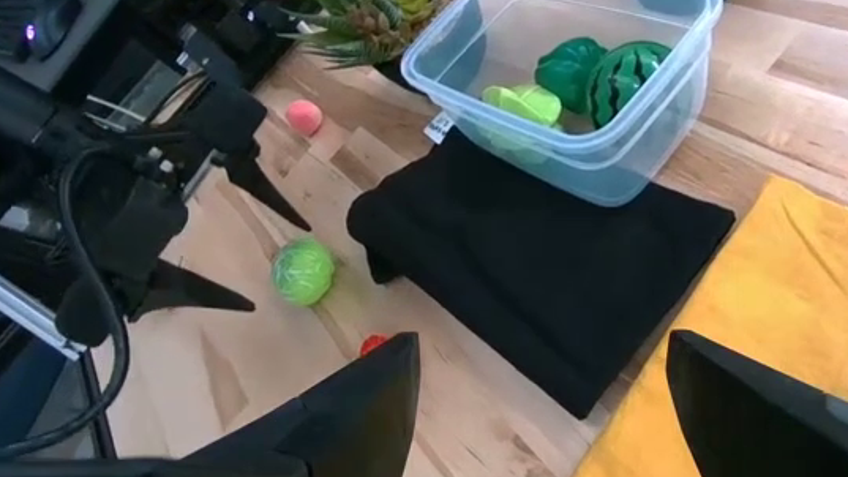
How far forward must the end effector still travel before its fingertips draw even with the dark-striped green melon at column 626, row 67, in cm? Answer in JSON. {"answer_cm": 21.3}
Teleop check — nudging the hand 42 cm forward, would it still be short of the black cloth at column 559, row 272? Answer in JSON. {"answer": false}
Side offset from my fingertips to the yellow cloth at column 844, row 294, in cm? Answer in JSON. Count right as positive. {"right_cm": 15.3}
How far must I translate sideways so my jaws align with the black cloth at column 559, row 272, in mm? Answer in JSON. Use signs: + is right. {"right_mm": 24}
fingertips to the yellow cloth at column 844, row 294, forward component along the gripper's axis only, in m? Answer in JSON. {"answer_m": 0.127}
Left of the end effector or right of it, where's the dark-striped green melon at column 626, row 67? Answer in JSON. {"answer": "right"}
